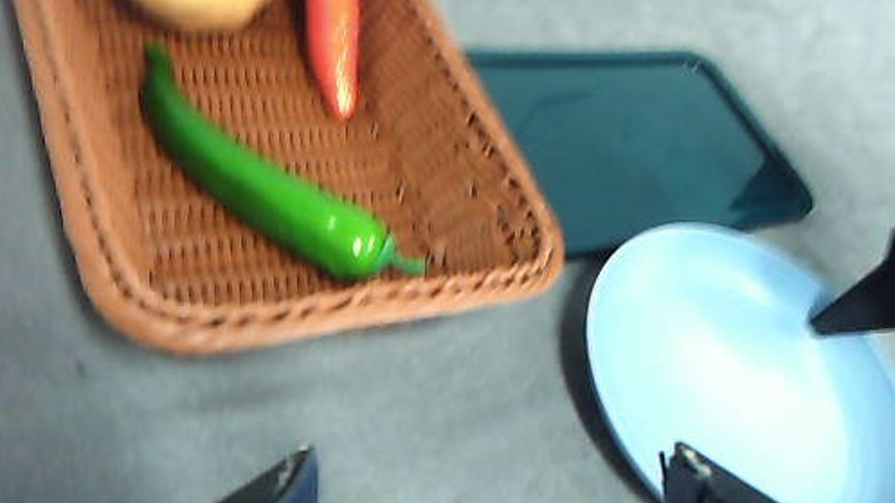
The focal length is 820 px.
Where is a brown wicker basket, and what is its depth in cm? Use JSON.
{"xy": [175, 271], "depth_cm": 33.9}
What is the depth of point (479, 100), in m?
0.400
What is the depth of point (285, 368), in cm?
34.7
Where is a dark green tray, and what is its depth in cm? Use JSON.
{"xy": [638, 143], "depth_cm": 53.6}
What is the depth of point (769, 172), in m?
0.577
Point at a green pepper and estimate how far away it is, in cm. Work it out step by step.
Location: (303, 217)
Opposite edges: (142, 85), (377, 273)
Span in the image = √((377 − 142)² + (273 − 85)²) = 301 px
Physical span ≈ 13.8 cm
Distance from the camera = focal length × physical span / span in the image = 820 × 13.8 / 301 = 37.6 cm
